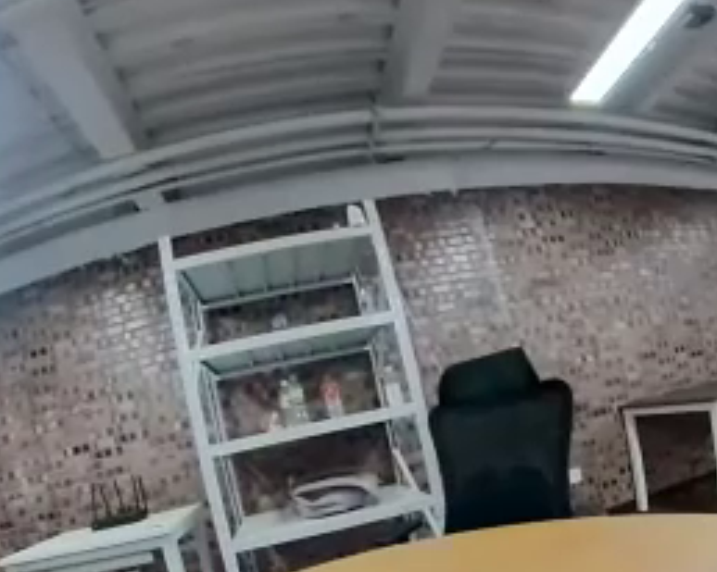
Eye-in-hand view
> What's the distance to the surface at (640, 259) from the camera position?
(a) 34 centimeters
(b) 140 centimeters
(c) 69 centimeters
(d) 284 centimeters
d
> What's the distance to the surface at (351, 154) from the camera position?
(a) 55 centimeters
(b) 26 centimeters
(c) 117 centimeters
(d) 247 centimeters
d
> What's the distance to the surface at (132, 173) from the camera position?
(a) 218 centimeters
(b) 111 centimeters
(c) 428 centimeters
a
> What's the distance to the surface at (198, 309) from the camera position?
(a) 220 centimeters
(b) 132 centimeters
a
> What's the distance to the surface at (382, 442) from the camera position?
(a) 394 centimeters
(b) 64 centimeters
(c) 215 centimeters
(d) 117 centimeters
c
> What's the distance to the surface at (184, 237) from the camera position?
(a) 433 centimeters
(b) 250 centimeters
b
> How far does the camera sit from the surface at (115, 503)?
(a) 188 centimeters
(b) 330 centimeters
a
